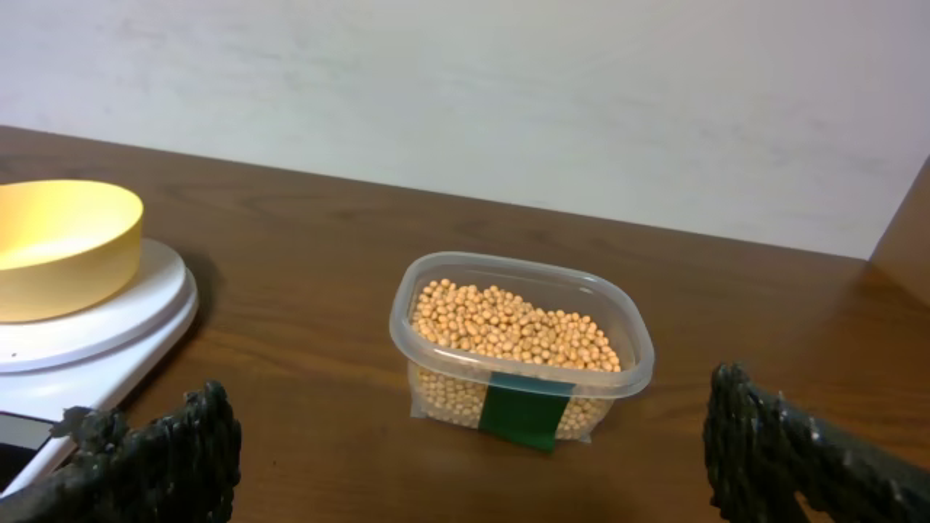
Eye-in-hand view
Distance from the fingertips to the white scale at (79, 356): 279 millimeters.
The fingertips would draw even with the pale yellow-green bowl at (69, 218) after a forward move of 238 millimeters.
Measured sideways from the fingers, the position of the pale yellow-green bowl at (69, 218) is 279 millimeters to the left.
